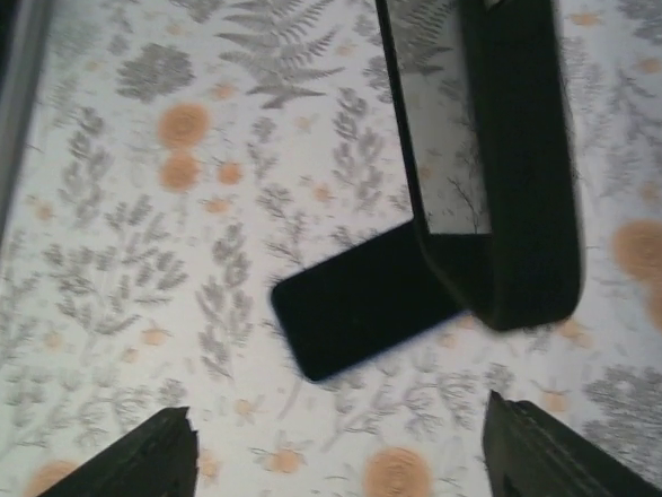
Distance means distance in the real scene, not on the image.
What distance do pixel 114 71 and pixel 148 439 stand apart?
393 mm

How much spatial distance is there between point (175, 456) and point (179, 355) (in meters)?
0.239

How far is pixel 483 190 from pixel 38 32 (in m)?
0.481

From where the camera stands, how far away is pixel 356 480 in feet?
0.913

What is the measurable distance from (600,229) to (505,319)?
30.3 cm

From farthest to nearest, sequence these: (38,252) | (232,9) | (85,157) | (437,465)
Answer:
1. (232,9)
2. (85,157)
3. (38,252)
4. (437,465)

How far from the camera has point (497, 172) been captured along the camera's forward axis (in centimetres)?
5.9

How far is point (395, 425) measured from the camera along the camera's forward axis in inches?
11.33

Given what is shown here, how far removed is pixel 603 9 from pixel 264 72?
277mm

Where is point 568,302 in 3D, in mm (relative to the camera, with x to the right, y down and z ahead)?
(31, 7, 62)

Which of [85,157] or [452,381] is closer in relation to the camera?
[452,381]

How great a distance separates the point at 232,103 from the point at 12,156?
175mm

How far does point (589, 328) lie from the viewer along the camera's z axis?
11.80 inches

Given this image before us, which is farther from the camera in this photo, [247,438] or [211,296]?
[211,296]

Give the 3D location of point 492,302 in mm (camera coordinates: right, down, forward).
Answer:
(22, 7, 65)

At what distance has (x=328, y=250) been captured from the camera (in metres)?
0.330

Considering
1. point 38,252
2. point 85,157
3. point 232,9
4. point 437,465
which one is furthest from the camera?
point 232,9

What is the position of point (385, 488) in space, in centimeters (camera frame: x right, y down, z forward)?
(3.1, 13.9, 27.6)

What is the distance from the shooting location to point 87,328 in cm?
32.3

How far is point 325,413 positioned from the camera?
29.3cm

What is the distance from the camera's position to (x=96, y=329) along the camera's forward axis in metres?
0.322

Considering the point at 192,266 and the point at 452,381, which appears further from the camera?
the point at 192,266

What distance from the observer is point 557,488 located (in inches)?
2.71
